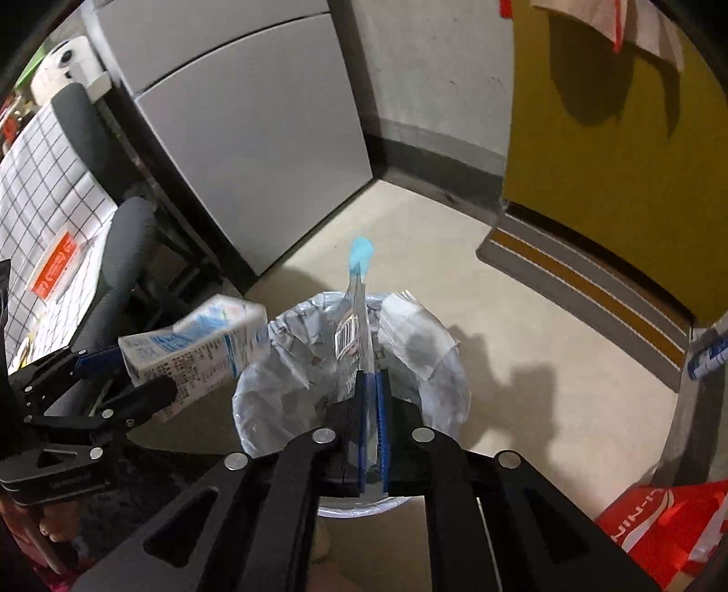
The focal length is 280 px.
bin (x, y) ... (437, 364)
pixel of the carton ... (200, 346)
